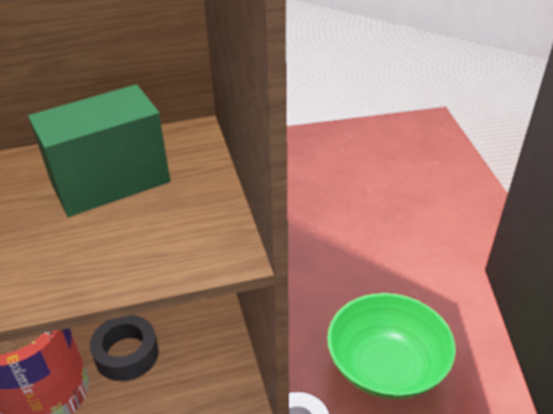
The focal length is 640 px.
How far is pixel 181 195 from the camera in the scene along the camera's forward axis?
0.387 meters

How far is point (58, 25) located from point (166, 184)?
11.4 centimetres

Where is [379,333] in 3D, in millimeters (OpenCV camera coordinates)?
(117, 144, 721)

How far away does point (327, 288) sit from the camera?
2.572 feet

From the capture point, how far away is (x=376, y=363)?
0.693 m

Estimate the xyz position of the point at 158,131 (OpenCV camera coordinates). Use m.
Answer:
(-0.068, -0.044, 0.372)

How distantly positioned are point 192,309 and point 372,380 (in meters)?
0.246

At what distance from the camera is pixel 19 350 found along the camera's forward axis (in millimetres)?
395

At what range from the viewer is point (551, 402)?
1.755 ft

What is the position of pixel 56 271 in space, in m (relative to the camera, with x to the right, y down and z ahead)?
(-0.119, 0.035, 0.341)

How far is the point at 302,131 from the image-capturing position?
1.045 meters

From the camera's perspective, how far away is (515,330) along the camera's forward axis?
614 millimetres

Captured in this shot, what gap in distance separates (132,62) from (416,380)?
17.80 inches

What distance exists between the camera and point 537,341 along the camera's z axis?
562 millimetres

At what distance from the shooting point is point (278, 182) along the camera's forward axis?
0.296 m
